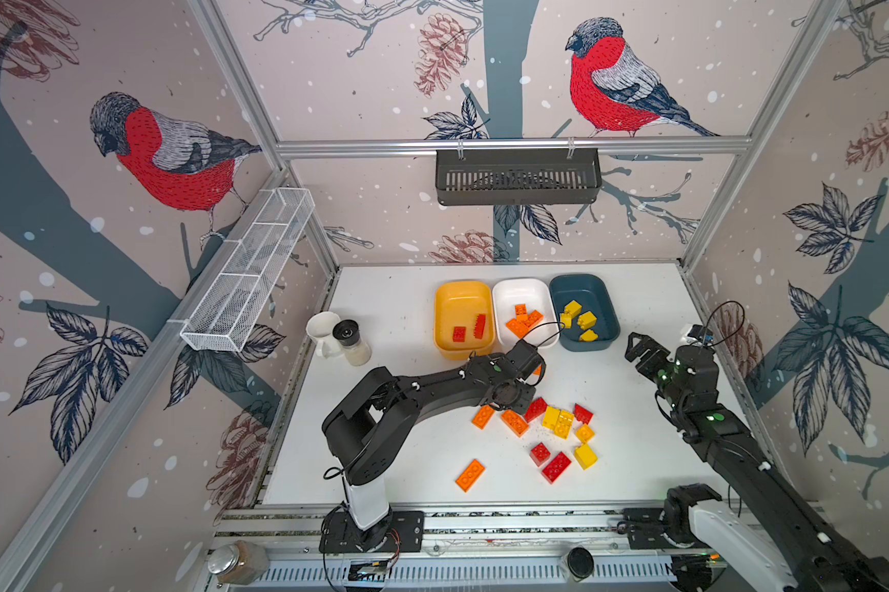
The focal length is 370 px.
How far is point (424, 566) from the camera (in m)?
0.714
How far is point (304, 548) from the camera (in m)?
0.731
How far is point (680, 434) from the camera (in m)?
0.598
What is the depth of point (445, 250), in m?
1.236
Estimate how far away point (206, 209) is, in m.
0.750
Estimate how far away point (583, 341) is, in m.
1.005
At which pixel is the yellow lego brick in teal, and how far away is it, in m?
(573, 309), 1.075 m
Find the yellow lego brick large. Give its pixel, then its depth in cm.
(559, 422), 88.0 cm
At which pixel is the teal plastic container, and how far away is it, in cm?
(587, 319), 105.6 cm
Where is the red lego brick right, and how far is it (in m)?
(583, 415), 0.882 m
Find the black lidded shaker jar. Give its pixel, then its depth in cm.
(347, 331), 93.0 cm
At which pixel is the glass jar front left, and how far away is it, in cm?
(240, 563), 64.3 cm
